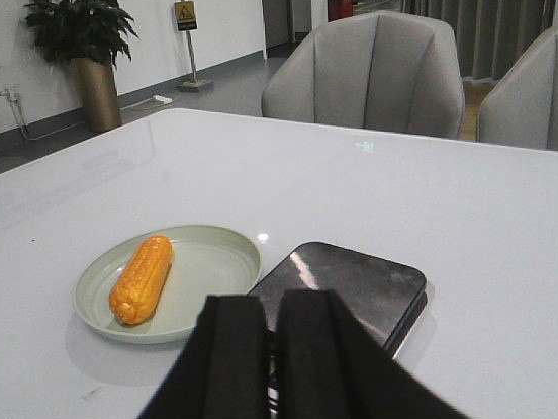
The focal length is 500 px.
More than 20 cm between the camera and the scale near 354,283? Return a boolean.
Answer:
True
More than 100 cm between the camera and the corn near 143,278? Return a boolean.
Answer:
False
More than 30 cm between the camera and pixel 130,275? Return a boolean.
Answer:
True
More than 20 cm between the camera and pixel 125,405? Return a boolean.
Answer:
True
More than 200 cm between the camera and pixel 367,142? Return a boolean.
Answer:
False
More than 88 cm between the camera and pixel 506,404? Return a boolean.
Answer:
False
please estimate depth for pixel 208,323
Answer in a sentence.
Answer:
The camera sees pixel 208,323 at a depth of 10.2 cm.
